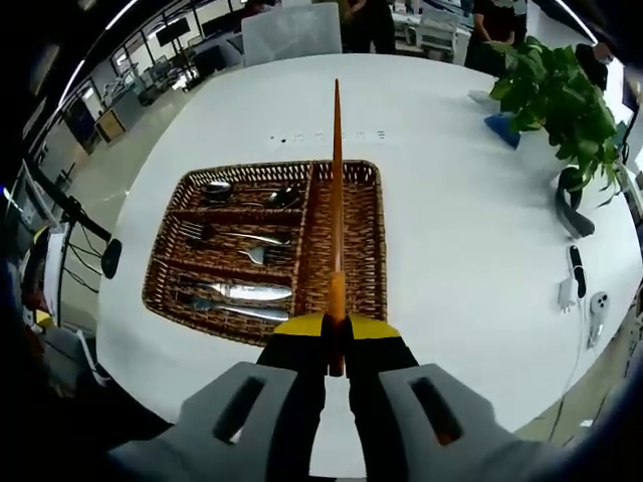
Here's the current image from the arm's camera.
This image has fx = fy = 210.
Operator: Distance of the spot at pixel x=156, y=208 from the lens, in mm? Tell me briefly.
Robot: About 357 millimetres from the camera.
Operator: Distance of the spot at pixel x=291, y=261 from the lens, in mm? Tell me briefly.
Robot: The depth is 276 millimetres.
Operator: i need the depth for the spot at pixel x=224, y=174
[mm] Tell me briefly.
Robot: Estimated at 324 millimetres.
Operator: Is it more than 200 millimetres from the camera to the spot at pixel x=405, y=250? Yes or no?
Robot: yes
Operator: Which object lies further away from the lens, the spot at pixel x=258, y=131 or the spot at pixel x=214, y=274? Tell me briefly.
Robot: The spot at pixel x=258, y=131 is the more distant one.
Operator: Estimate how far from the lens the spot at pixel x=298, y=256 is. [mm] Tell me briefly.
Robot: I'd estimate 234 millimetres.
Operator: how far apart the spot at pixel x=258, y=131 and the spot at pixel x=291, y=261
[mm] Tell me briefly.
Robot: About 324 millimetres apart.
